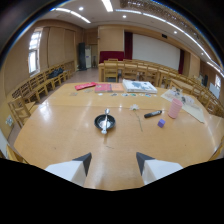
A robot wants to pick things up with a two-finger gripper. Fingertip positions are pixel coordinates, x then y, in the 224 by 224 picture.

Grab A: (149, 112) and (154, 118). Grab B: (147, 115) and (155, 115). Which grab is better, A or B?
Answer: A

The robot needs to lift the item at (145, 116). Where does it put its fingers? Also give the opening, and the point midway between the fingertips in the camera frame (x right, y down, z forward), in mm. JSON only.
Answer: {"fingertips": [[151, 111], [156, 118]], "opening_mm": 60, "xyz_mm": [236, 13, 453]}

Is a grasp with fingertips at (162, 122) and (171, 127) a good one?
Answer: No

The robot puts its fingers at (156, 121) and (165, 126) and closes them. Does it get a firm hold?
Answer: Yes

